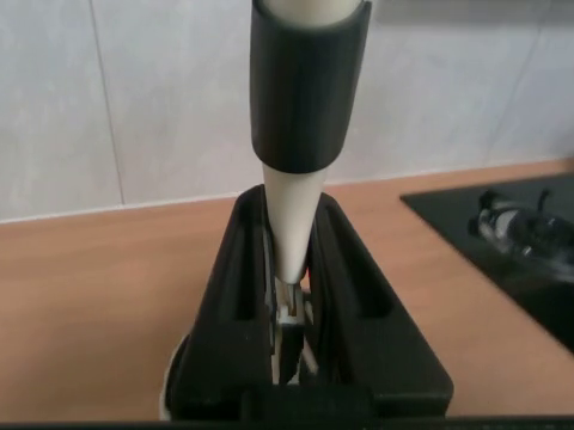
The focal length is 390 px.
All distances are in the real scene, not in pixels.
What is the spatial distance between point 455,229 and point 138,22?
59.3cm

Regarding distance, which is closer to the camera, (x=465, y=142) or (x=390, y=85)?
(x=390, y=85)

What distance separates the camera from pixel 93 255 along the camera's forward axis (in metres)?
0.530

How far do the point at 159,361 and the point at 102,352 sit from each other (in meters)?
0.064

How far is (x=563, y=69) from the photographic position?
87.6cm

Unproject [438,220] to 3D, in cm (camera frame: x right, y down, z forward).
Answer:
(26.6, 1.0, 70.5)

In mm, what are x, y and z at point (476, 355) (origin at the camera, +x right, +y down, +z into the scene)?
(230, 172, 484)

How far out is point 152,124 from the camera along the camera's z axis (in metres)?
0.596

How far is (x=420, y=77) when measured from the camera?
0.756m

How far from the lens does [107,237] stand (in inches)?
22.31

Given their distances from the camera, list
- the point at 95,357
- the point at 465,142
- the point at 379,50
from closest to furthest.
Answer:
1. the point at 95,357
2. the point at 379,50
3. the point at 465,142

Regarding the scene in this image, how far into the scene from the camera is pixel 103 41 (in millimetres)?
507

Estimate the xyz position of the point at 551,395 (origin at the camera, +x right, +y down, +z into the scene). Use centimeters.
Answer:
(29.7, 20.4, 45.0)

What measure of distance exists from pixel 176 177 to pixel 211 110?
13.2cm

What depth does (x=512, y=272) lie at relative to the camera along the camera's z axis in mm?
591

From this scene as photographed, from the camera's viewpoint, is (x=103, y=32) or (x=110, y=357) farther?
(x=103, y=32)

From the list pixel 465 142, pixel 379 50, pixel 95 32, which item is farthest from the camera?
pixel 465 142

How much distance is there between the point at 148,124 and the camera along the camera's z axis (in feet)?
1.948

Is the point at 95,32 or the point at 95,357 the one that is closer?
the point at 95,357

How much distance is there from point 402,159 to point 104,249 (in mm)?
629

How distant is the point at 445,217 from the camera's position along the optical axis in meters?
0.707

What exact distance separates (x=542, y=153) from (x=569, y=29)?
0.987 ft

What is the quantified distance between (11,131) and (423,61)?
2.305 ft
